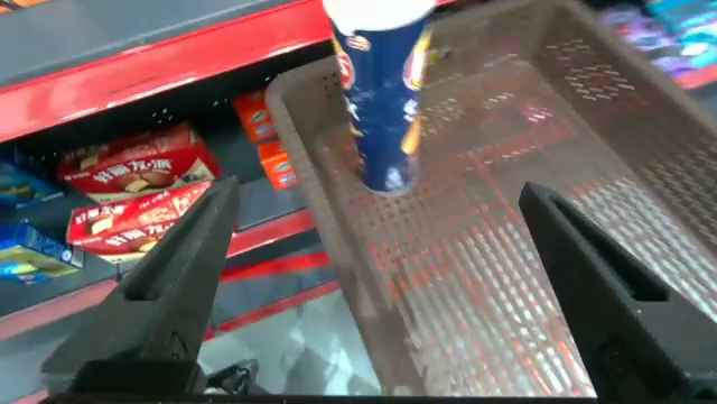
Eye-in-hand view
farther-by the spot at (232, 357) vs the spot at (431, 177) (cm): 69.3
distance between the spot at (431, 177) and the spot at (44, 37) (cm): 39.6
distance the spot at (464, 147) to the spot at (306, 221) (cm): 34.1
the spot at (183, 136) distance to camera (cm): 64.7
